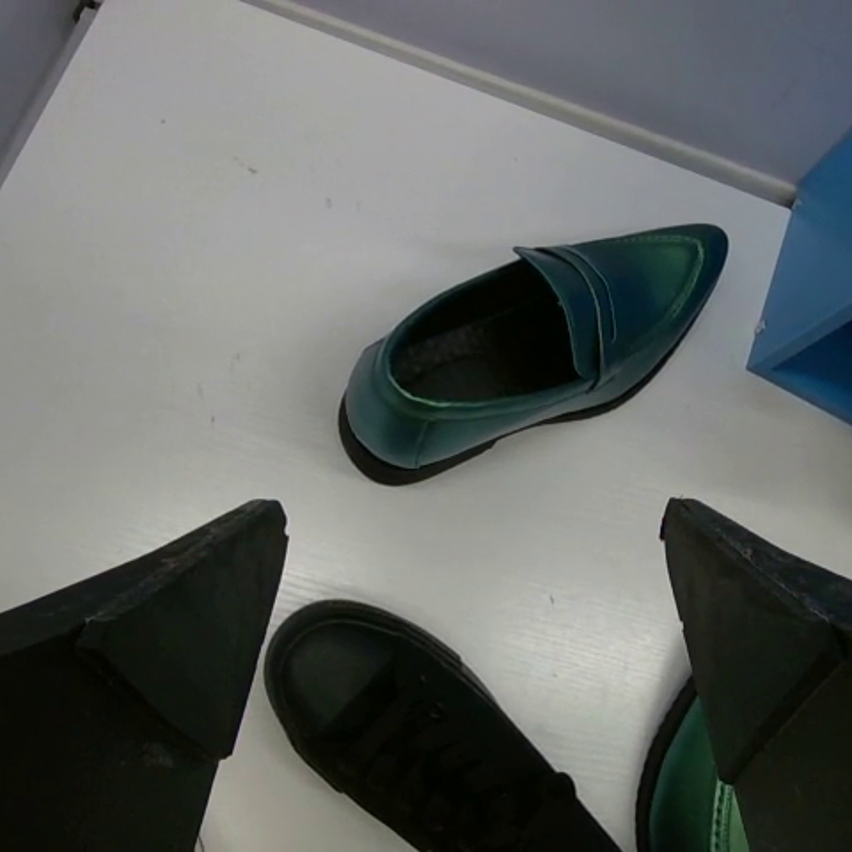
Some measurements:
1. Measuring distance in pixels from the image's bottom edge, which of the black shoe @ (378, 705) or the dark green leather-look loafer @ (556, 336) is closer?
the black shoe
2. If a card slides sideways across the lens and the dark green leather-look loafer is still visible after the black shoe is hidden, which side did the card come from, right or left?
left
3. If you reflected this image in a mirror held along its bottom edge, would the reflection show the dark green leather-look loafer to the left or right of the black shoe?
right
